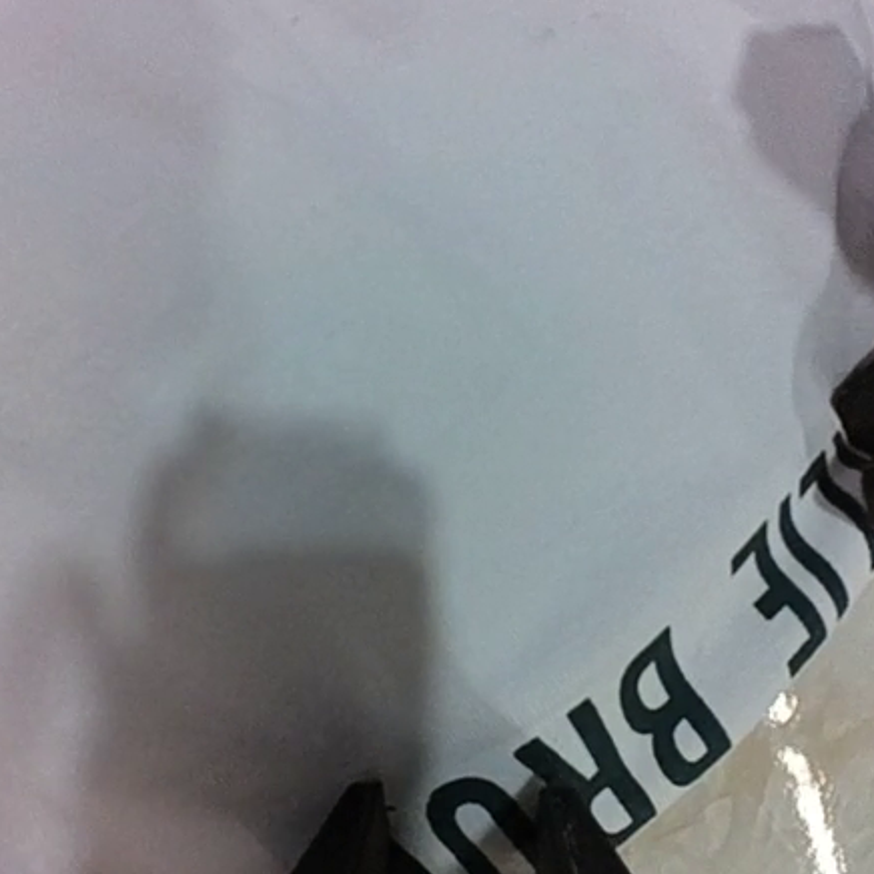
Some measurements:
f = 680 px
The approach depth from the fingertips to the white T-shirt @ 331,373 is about 2.8 centimeters.
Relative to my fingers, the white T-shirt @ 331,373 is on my left.
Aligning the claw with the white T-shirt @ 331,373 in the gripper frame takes 1.8 centimeters to the left and 5.9 centimeters up.
